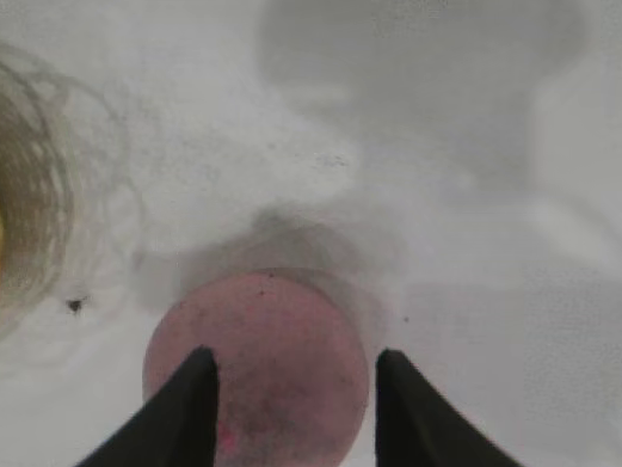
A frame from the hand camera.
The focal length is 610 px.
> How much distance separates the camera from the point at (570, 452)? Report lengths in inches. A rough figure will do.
About 7in.
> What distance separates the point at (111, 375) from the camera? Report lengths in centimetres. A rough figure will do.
About 20cm.
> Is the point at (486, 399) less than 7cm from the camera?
No.
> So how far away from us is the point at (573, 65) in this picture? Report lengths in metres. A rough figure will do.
About 0.16m.
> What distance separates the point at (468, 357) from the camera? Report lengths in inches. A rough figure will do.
About 7in.
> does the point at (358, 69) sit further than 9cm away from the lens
Yes.
